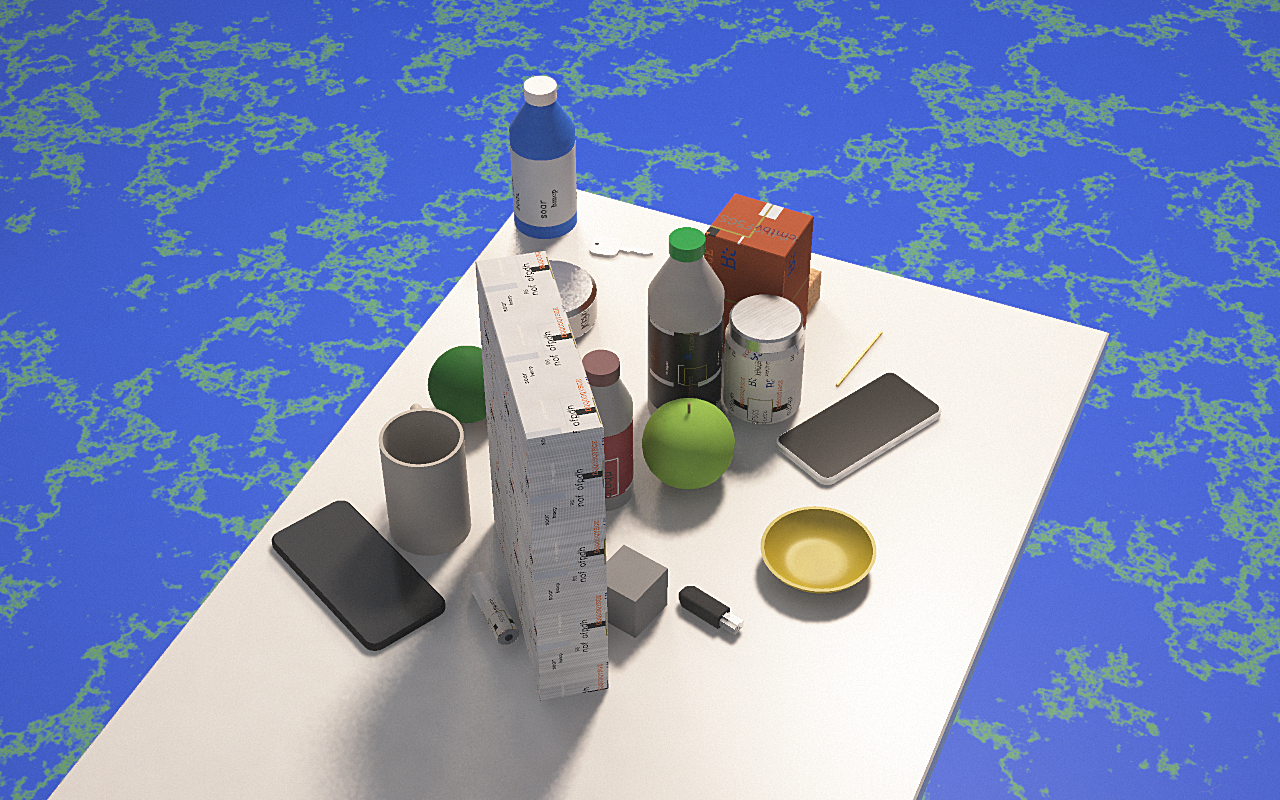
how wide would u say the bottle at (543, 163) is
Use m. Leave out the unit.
0.06

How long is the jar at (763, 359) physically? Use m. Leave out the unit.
0.11

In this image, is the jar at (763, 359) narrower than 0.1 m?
Yes.

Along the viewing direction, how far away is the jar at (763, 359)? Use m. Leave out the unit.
1.69

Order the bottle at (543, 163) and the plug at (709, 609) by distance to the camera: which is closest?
plug

